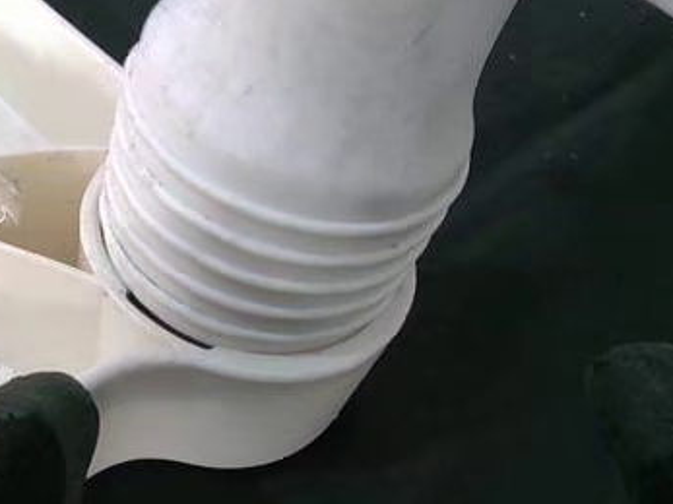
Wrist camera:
between the point at <57, 394> and the point at <200, 95> which is further from camera
the point at <200, 95>

Along the viewing direction, how far away is the point at <210, 64> in cm?
around 12.1 cm

the depth at the point at <295, 256> in cm?
around 12.9 cm

Which one is closer up, the point at <175, 192> or the point at <20, 406>?
the point at <20, 406>

